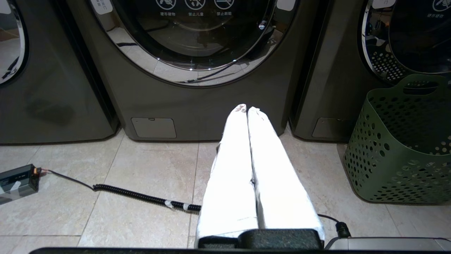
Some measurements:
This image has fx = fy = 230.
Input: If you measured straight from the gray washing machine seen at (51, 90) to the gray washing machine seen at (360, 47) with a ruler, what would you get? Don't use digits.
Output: ninety-seven centimetres
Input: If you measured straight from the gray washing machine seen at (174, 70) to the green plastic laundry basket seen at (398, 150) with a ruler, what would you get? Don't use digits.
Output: sixty-five centimetres
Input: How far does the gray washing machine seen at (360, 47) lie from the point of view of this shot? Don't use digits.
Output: sixty-six centimetres
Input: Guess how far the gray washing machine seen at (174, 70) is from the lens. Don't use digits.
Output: seventy-one centimetres
